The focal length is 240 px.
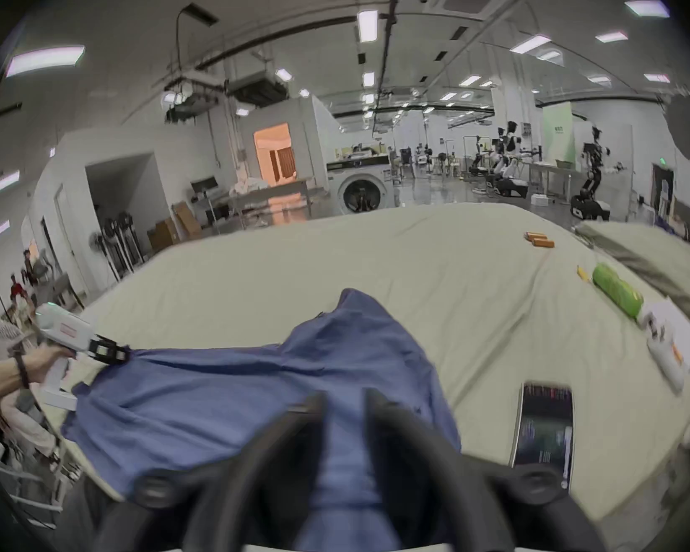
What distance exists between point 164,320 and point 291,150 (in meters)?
7.084

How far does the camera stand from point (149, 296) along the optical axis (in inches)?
24.35

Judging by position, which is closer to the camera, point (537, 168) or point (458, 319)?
point (458, 319)

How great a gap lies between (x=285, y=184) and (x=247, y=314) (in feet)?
6.356

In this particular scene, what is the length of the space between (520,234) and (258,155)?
297.28 inches

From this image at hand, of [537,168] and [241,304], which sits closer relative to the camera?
[241,304]

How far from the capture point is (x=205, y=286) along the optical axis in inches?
24.07

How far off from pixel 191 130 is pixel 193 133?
112 millimetres

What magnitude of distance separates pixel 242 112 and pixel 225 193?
2.640 m

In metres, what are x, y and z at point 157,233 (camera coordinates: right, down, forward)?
(-4.452, -1.069, 4.505)

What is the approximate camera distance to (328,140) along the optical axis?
6.903m

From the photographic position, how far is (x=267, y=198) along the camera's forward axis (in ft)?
7.124

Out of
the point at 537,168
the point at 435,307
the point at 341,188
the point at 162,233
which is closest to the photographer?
the point at 435,307

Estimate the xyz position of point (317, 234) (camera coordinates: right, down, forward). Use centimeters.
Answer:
(-10.1, -15.0, 85.8)

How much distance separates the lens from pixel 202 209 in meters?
5.496

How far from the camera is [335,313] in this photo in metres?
0.387

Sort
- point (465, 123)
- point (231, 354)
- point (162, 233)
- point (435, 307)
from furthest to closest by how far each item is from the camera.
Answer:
point (465, 123), point (162, 233), point (435, 307), point (231, 354)

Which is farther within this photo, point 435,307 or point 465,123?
point 465,123

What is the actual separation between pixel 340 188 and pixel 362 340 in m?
2.015

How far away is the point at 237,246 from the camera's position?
921 millimetres

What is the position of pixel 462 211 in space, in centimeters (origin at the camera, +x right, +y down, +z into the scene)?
(48.0, -26.8, 88.3)

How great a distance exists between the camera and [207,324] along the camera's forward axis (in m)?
0.441

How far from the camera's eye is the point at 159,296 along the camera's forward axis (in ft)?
2.014
